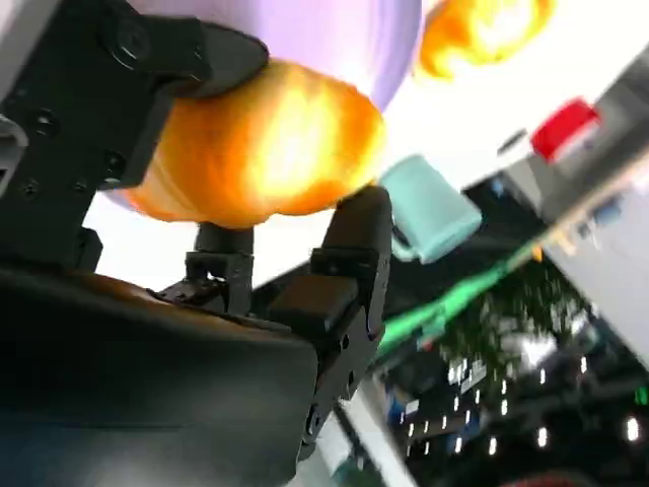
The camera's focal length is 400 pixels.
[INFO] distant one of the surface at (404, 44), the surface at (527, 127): the surface at (527, 127)
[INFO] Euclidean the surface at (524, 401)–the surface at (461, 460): 93.3 centimeters
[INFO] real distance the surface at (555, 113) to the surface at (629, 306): 204.1 centimeters
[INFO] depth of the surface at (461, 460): 400.8 centimeters
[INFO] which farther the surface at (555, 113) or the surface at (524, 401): the surface at (524, 401)
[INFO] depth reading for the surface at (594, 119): 57.2 centimeters
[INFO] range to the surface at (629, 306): 208.2 centimeters
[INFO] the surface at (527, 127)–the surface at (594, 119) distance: 10.3 centimeters
